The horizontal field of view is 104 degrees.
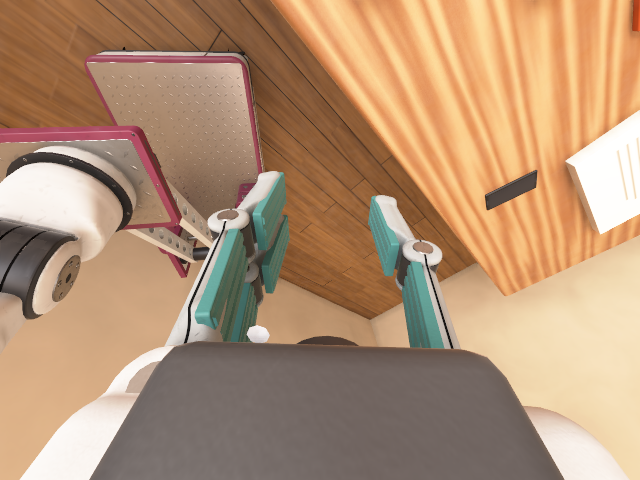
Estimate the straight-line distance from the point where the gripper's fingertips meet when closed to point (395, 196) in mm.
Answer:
1688

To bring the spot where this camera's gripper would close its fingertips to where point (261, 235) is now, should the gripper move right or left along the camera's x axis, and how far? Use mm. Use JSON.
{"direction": "left", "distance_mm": 28}

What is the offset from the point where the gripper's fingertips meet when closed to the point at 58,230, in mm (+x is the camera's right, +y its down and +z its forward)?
(-381, -5, 228)

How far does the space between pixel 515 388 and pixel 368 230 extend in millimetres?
1582

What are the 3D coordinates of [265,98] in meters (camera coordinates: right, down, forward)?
(-0.259, -0.672, 1.187)

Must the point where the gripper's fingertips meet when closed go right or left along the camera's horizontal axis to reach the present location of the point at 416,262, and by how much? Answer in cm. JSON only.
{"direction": "right", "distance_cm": 3.1}

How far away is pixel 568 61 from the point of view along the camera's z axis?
541 millimetres

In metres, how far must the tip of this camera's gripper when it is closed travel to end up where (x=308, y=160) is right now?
1.38

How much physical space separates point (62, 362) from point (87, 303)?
240mm

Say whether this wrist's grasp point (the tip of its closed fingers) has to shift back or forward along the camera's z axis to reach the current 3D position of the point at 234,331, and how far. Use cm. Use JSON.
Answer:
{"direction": "back", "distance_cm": 5.0}

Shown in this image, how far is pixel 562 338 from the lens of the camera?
5.874 feet

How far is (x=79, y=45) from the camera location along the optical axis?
3.178 ft

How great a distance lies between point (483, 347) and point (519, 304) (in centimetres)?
45.8

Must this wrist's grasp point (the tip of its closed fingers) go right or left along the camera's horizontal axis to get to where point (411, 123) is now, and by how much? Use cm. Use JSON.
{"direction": "right", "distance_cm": 21.0}

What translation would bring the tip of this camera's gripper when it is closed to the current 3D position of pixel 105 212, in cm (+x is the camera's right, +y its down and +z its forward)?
(-35.6, -3.7, 27.7)

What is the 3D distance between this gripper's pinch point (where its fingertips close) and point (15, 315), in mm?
404

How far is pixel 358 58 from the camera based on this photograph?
1.580 feet

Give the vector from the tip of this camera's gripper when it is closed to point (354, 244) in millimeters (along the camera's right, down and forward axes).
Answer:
(271, 44, 1859)

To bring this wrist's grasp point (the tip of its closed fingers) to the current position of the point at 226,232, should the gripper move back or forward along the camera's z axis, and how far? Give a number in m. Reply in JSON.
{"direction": "back", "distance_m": 0.046}

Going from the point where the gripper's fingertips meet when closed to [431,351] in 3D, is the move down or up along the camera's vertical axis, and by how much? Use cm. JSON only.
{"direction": "down", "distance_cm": 1.8}
